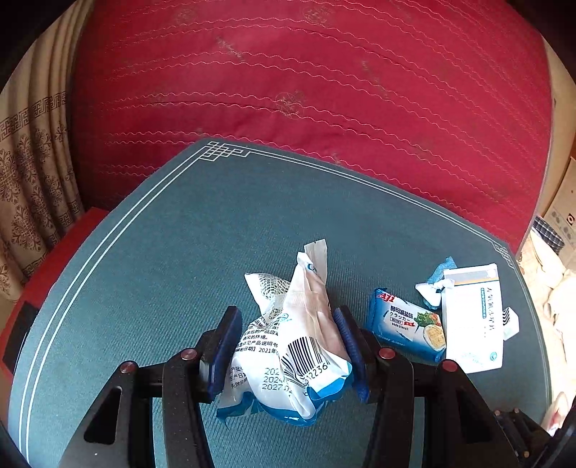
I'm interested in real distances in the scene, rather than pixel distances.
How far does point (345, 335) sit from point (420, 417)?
0.135 metres

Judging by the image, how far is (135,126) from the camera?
395 mm

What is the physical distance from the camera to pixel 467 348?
0.454ft

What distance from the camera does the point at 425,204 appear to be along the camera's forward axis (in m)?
0.366

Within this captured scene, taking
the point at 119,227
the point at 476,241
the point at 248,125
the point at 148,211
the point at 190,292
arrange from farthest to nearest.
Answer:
the point at 248,125 → the point at 476,241 → the point at 148,211 → the point at 119,227 → the point at 190,292

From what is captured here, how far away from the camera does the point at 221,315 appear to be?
162 millimetres

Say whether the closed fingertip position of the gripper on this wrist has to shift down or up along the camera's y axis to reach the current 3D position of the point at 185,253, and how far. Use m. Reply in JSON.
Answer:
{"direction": "up", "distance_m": 0.035}

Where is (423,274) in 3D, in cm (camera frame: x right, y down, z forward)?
(16.5, 2.5, 23.7)

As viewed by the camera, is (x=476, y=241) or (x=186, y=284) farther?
(x=476, y=241)

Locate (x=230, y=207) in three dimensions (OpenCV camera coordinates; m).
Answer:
(-0.067, -0.053, 0.246)

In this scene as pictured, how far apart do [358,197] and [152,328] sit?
0.307m

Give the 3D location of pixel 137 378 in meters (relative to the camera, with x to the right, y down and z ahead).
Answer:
(-0.058, 0.048, 0.061)

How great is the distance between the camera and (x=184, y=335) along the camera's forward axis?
5.70 inches

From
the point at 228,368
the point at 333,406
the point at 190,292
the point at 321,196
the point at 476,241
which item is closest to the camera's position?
the point at 228,368

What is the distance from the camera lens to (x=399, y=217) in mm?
308

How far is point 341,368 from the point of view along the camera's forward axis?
3.02 inches

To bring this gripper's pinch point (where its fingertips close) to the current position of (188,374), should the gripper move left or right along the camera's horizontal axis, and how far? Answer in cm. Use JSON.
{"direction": "left", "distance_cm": 3.6}

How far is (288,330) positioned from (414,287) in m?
0.195

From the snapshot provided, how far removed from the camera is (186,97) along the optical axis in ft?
1.202

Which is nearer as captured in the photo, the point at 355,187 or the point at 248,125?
the point at 355,187

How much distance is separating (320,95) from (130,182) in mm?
552

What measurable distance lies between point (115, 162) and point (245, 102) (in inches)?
16.43

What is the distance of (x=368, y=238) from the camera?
258mm

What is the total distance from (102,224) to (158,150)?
1.179ft

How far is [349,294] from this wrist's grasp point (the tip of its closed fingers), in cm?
8.9

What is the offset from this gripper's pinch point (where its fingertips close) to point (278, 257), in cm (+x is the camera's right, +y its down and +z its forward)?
(-1.0, -3.1, 8.2)

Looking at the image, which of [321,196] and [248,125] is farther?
[248,125]
